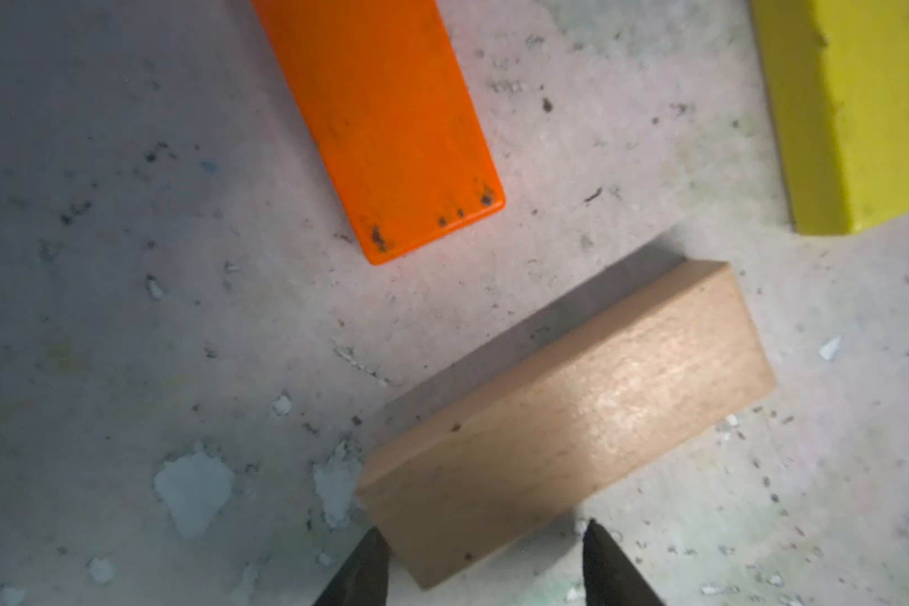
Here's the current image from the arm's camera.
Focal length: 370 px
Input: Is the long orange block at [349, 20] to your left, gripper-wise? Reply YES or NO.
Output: YES
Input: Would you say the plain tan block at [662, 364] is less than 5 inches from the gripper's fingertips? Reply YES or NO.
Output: YES
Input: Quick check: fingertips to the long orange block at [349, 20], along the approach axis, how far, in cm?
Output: About 1.3 centimeters
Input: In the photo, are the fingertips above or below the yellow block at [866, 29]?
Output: Below
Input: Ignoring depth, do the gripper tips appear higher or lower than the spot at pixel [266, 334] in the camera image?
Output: Lower
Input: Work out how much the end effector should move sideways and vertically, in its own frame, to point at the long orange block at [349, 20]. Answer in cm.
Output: Left 2.2 centimeters, up 10.1 centimeters
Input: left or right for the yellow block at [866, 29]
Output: Right
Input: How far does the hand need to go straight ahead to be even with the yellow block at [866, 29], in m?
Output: About 0.022 meters
